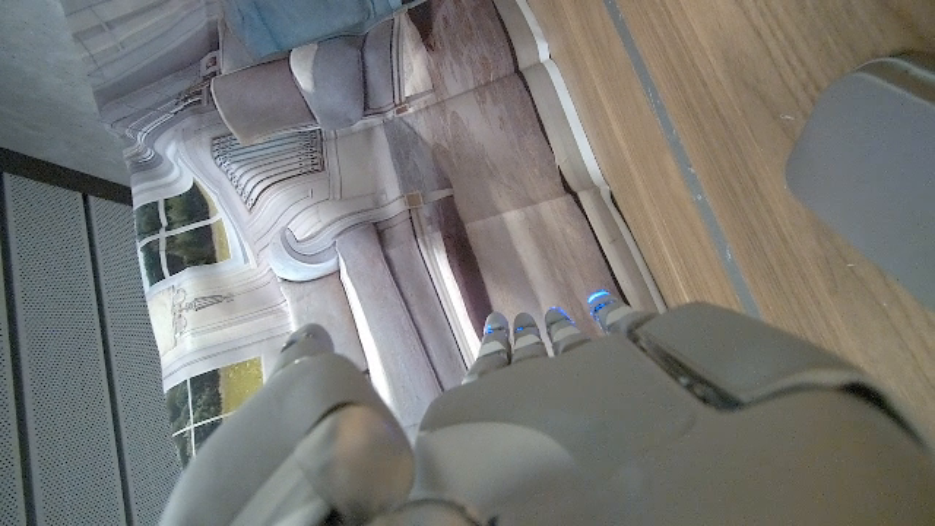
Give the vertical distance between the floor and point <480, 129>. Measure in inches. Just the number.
5.8

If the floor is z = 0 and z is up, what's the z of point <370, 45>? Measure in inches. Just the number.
10.8

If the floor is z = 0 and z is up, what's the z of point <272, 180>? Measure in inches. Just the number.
18.7

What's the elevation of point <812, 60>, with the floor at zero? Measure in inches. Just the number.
0.0

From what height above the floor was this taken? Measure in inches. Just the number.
6.7

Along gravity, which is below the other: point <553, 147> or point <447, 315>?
point <553, 147>

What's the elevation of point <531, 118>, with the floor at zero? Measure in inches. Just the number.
2.6

